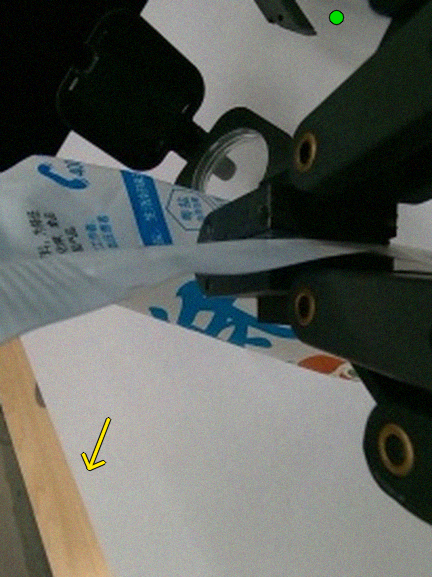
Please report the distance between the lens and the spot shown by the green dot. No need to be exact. 36cm
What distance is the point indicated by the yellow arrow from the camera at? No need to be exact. 40cm
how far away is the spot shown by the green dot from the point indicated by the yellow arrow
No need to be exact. 43cm
